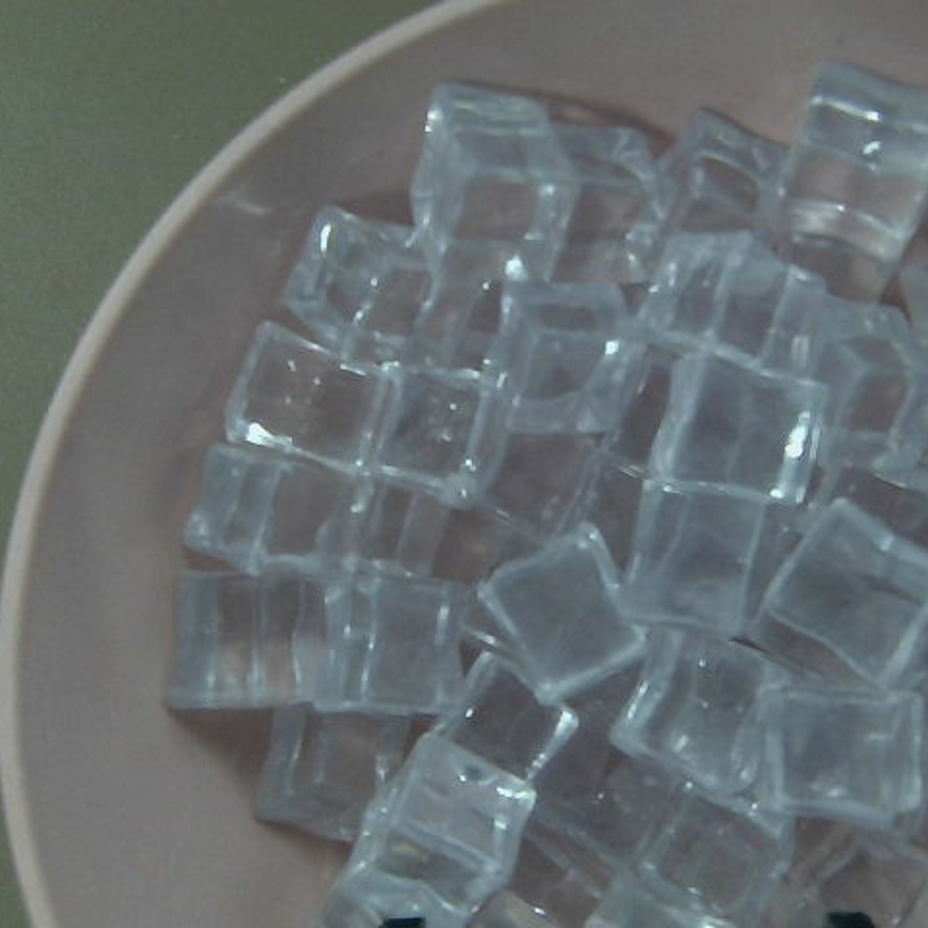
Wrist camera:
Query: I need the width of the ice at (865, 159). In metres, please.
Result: 0.024
